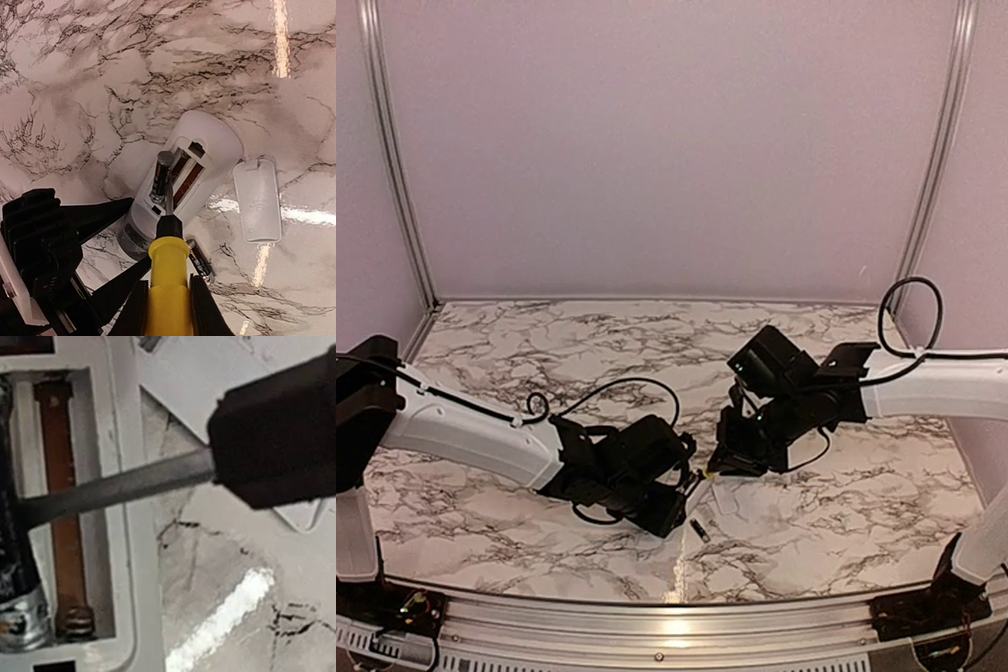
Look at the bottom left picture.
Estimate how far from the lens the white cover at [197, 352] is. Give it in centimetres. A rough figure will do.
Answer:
12 cm
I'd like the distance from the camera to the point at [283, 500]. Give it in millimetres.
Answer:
50 mm
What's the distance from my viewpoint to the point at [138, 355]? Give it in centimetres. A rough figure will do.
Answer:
11 cm
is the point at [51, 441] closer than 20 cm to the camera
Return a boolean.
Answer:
true
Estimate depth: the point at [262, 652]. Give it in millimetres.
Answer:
119 mm
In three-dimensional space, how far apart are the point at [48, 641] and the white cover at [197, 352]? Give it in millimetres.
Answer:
71 mm
